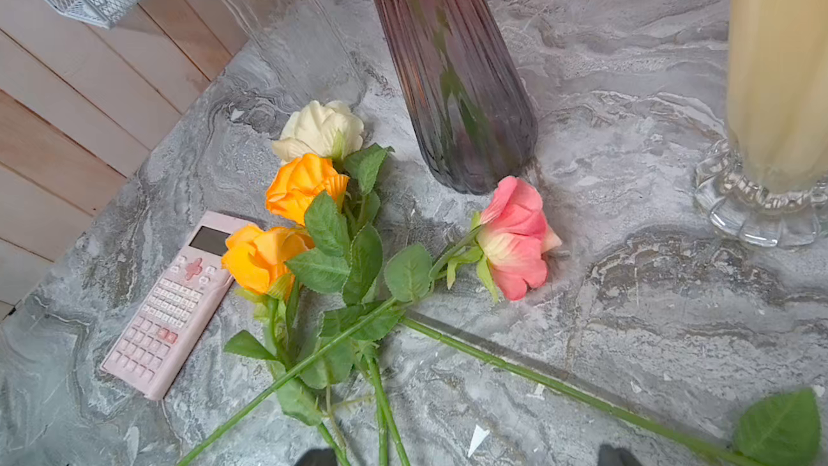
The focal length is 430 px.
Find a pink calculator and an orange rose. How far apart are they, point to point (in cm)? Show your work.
Pink calculator: pixel (147, 357), depth ≈ 37.6 cm
Orange rose: pixel (309, 176), depth ≈ 36.9 cm
Gap in the image plane ≈ 20.6 cm
Depth gap = 37.6 − 36.9 = 0.7 cm
Total distance = √(gap in the image plane² + depth gap²) = √(20.6² + 0.7²) = 20.6 cm
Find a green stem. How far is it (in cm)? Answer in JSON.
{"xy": [373, 367], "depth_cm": 30.9}
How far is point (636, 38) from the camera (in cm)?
41.4
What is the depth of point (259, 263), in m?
0.339
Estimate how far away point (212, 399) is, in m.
0.356
